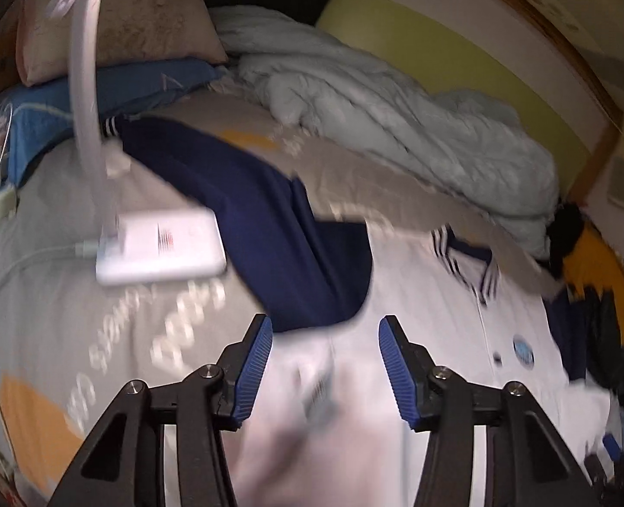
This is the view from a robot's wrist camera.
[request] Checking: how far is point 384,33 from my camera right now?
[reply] 70.9 cm
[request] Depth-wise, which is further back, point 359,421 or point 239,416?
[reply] point 359,421
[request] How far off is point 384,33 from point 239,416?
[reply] 112.7 cm
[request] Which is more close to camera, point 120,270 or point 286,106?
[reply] point 120,270
